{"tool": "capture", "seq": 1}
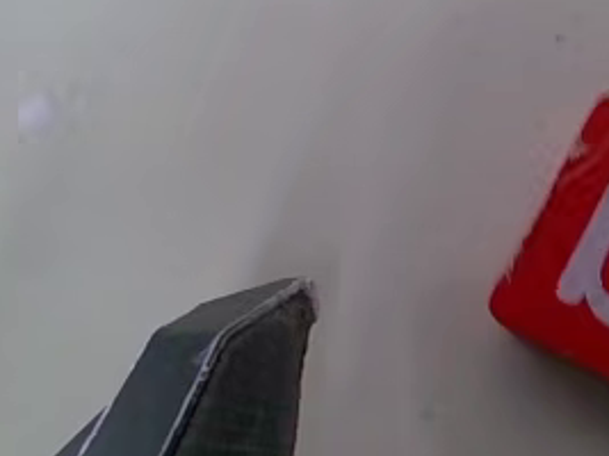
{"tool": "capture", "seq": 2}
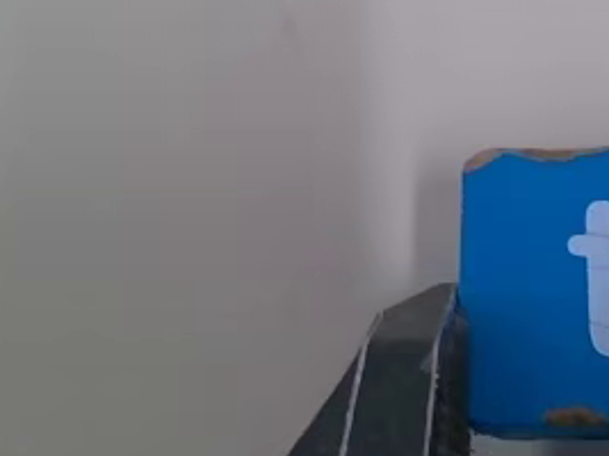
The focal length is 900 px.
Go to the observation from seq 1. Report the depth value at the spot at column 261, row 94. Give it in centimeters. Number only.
12.7
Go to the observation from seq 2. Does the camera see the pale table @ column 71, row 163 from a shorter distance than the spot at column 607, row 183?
no
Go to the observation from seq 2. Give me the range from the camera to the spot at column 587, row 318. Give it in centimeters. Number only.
9.3
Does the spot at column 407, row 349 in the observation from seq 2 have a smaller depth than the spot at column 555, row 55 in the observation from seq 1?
yes
